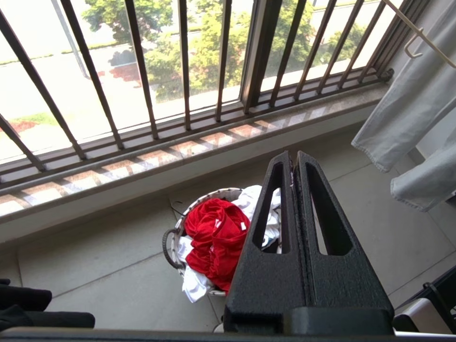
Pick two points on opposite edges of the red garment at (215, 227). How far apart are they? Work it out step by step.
Real size ~ 25.5 cm
Edge pixels: (201, 273), (224, 200)
Size in pixels = sqrt((224 - 201)**2 + (273 - 200)**2) = 77 px
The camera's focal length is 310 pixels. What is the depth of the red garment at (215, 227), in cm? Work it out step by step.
Depth = focal length * real size / size in pixels = 310 * 25.5 / 77 = 102.7 cm
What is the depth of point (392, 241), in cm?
156.0
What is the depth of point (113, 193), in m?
1.225
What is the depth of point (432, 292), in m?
0.543
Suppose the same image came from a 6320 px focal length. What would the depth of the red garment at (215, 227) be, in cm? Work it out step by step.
Depth = focal length * real size / size in pixels = 6320 * 25.5 / 77 = 2093.0 cm
